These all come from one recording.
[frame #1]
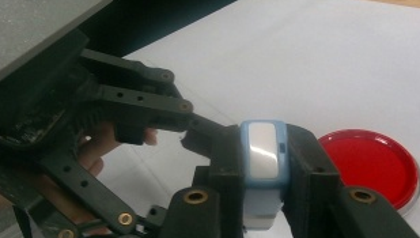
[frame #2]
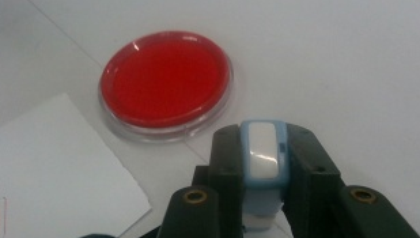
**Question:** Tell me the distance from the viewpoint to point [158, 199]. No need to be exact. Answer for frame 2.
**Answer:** 15 cm, roughly.

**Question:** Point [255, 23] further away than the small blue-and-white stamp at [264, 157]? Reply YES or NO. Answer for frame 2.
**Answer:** YES.

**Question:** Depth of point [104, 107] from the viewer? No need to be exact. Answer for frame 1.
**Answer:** Estimated at 15 cm.

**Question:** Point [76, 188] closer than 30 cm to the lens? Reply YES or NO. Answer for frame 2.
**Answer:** YES.

